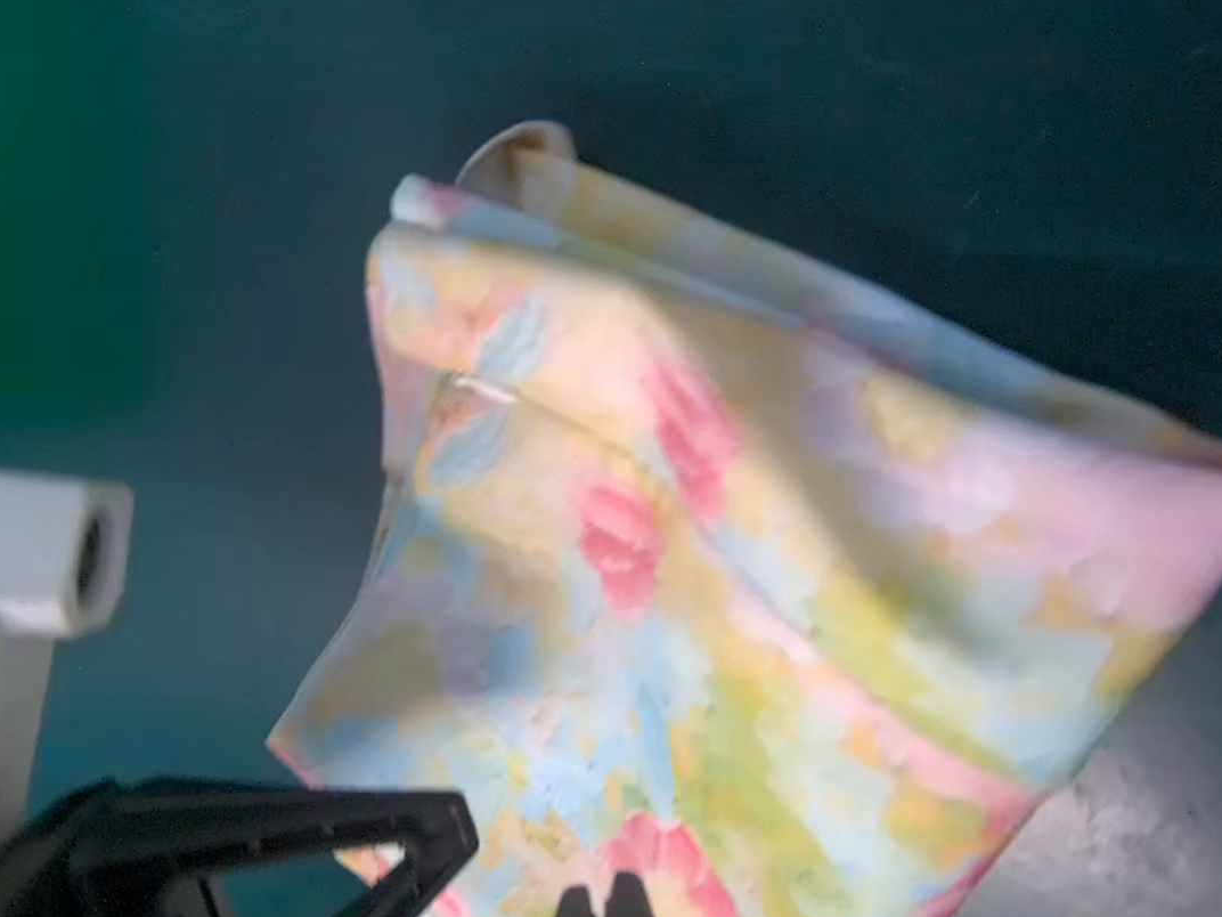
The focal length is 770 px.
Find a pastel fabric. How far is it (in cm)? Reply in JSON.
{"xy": [789, 568], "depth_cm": 13.5}
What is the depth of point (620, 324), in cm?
14.4
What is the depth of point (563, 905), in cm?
8.7
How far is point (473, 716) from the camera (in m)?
0.22
